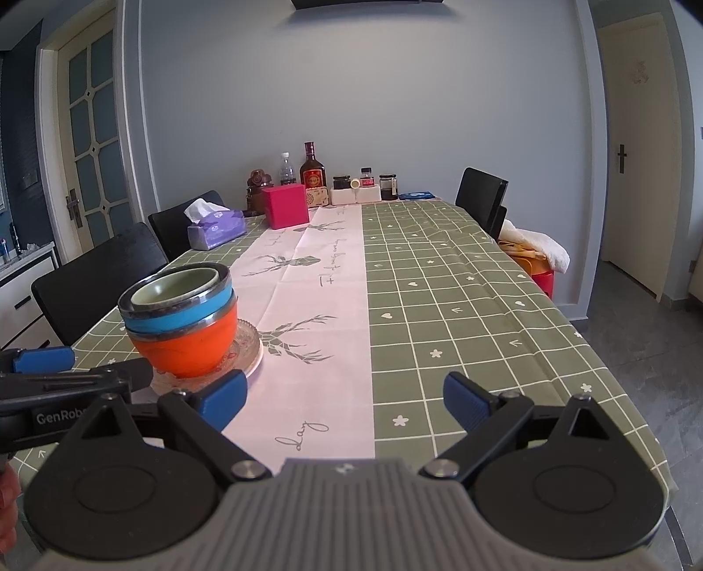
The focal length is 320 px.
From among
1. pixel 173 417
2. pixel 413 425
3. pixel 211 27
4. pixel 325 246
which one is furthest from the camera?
pixel 211 27

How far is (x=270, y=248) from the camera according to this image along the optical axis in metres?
0.81

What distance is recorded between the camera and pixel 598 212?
4.068ft

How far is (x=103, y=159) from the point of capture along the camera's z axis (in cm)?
138.9

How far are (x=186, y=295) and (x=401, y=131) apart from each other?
1.20 meters

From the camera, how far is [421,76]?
1091 mm

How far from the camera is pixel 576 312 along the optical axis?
1.50 metres

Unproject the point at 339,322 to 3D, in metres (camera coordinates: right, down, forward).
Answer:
(-0.008, 0.036, 0.453)

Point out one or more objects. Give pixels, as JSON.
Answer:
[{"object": "glass plate", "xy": [248, 347]}]

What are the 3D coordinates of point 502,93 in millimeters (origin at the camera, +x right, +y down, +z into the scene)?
(662, -856, 1086)

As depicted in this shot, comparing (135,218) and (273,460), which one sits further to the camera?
(135,218)

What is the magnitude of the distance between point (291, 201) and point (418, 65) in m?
0.80

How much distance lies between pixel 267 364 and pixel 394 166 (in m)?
1.11

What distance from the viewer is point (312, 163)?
48.20 inches

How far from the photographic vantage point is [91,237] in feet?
5.34

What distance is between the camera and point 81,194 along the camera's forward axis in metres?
1.50

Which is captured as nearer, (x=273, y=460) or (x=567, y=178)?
(x=273, y=460)

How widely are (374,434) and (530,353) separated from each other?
20.8 cm
